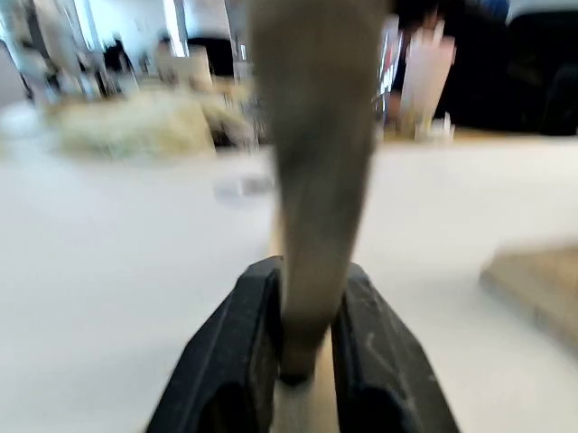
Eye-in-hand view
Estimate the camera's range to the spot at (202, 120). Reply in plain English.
The spot at (202, 120) sits about 14.7 in away.
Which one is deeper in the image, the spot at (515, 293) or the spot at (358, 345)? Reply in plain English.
I think the spot at (515, 293).
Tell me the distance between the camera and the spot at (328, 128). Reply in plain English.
About 1.7 in.
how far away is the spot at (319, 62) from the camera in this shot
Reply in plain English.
That's 1.5 in.
